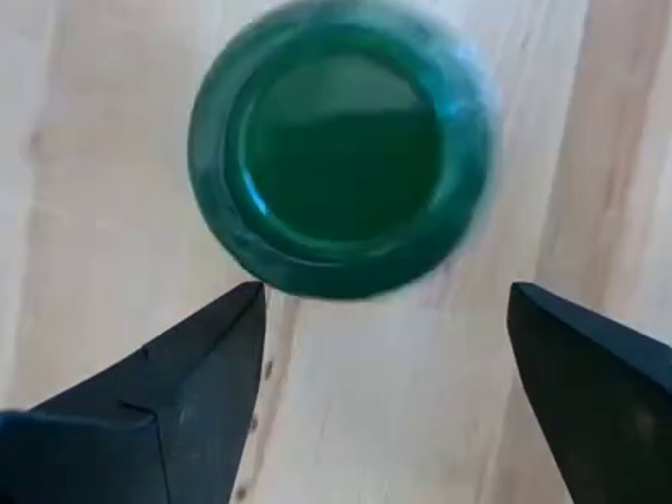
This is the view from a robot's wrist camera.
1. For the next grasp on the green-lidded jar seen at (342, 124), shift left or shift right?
left
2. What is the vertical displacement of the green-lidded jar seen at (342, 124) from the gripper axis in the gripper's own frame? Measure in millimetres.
up by 41 mm
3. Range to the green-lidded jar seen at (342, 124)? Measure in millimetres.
approx. 76 mm
